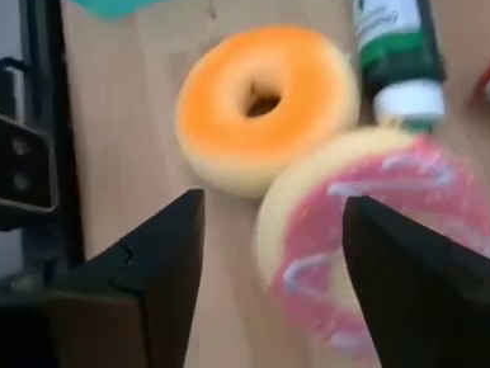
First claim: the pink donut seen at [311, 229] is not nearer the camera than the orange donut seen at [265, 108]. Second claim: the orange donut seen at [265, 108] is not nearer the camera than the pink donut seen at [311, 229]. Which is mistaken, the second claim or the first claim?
The first claim

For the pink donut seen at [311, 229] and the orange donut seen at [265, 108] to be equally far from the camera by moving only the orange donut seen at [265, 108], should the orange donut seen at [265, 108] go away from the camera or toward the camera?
Toward the camera

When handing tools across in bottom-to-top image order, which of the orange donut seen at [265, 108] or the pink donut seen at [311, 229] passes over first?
The pink donut

